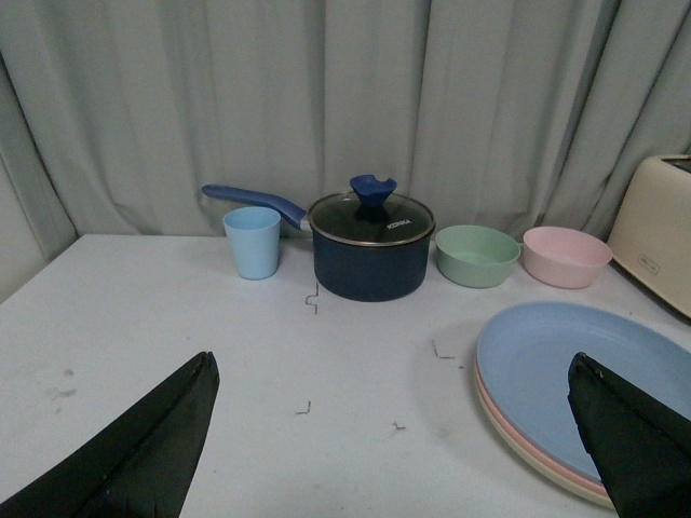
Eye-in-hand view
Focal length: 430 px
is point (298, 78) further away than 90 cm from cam No
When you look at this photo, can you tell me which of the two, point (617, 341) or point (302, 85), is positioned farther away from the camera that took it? point (302, 85)
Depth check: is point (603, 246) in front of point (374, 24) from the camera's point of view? No
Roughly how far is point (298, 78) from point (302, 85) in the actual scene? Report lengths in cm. 1.1
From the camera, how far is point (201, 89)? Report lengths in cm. 56.5
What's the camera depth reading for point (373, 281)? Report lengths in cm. 54.5
